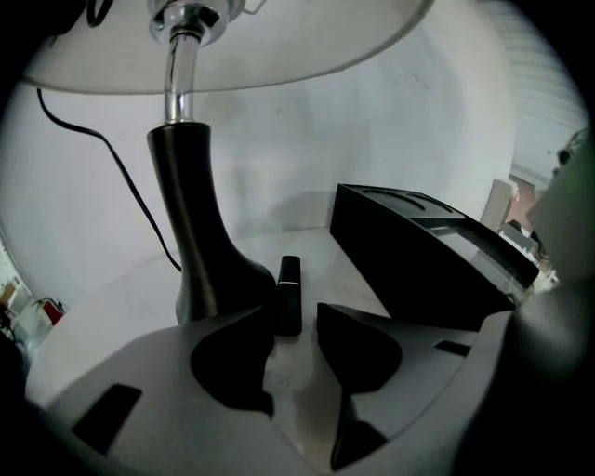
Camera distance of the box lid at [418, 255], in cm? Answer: 8.2 cm
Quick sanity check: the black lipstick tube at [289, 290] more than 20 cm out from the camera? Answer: nope
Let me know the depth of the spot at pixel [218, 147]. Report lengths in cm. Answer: 14.8 cm
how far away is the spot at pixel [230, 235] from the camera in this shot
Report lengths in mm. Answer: 214 mm
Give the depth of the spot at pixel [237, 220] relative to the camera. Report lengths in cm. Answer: 20.5 cm
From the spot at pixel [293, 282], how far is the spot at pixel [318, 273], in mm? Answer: 42 mm
